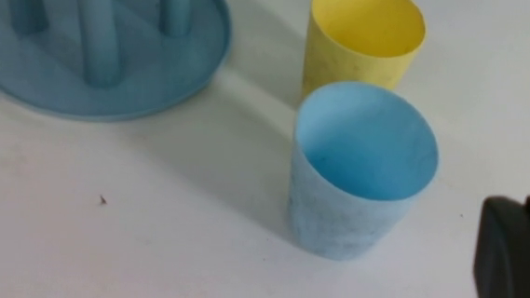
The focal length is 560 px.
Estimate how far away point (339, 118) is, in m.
0.336
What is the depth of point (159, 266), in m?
0.321
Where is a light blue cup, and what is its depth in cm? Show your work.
Pixel: (365, 154)
Opposite edges: (358, 255), (370, 85)
Span in pixels = √((370 − 358)² + (255 − 85)²) = 170 px
True span ≈ 10.0 cm
Depth = focal length × true span / span in pixels = 560 × 10.0 / 170 = 32.9 cm
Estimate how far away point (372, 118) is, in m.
0.335
